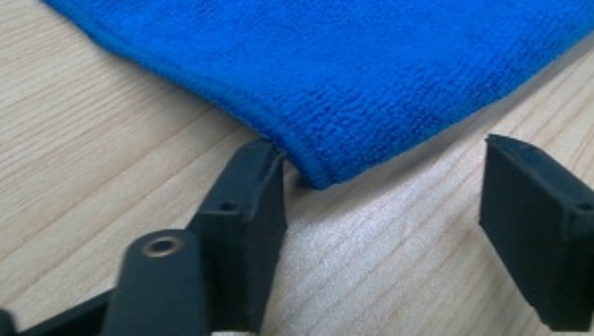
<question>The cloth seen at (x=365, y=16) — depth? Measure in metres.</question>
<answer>roughly 0.137 metres</answer>
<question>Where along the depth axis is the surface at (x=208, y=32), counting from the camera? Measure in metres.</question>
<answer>roughly 0.139 metres</answer>
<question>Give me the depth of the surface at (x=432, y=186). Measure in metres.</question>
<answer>roughly 0.115 metres</answer>
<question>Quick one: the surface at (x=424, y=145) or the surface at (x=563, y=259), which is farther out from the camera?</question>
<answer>the surface at (x=424, y=145)</answer>
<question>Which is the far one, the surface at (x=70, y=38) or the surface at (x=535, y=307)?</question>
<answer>the surface at (x=70, y=38)</answer>
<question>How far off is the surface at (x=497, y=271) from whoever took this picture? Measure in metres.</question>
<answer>roughly 0.105 metres</answer>
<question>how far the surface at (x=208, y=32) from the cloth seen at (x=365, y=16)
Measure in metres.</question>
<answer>roughly 0.051 metres</answer>
